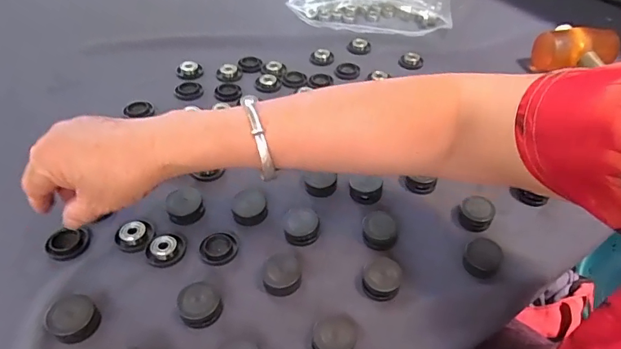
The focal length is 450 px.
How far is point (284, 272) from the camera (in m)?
0.376
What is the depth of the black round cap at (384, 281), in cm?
38.6
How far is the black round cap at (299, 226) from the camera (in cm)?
42.4
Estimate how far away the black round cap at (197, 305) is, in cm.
36.3
